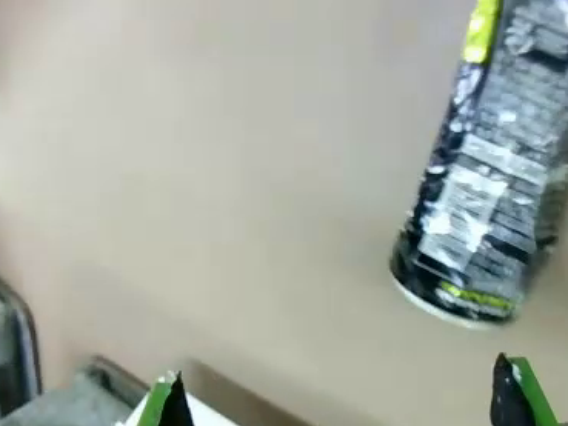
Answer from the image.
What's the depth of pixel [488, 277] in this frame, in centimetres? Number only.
16.8
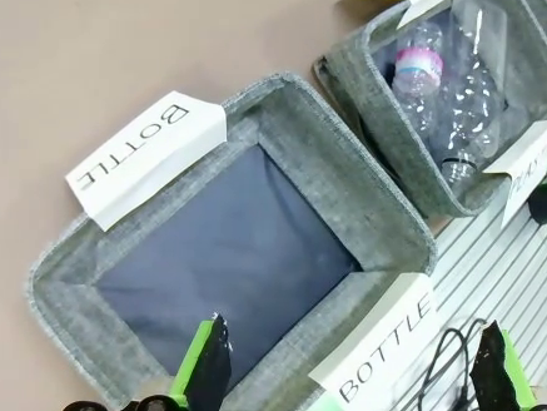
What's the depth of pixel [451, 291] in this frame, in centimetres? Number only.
67.2
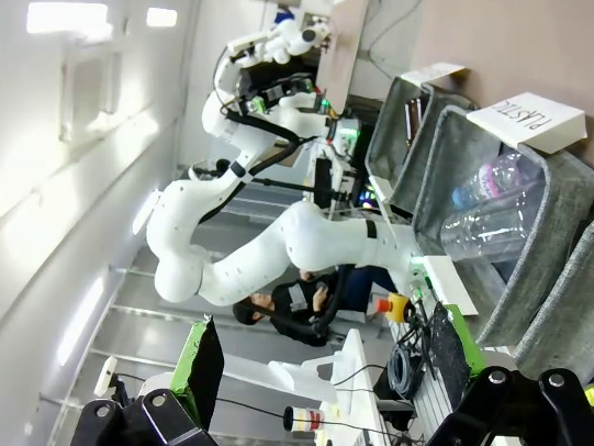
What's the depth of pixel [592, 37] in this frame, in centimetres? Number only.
34.3
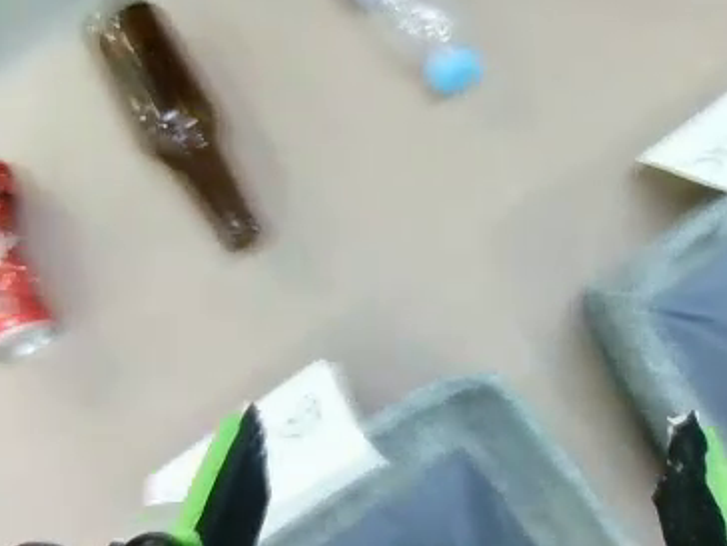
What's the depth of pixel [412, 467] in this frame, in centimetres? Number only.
41.5
